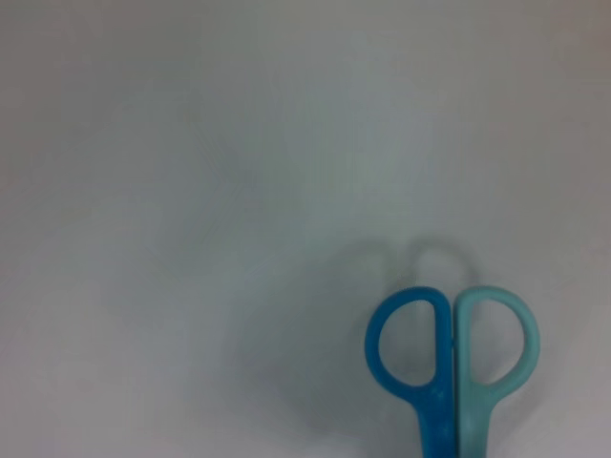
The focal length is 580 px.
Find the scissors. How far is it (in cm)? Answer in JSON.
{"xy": [451, 431], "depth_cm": 17.4}
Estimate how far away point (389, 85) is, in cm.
20.6
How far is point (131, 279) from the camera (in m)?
0.203
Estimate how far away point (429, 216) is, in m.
0.203
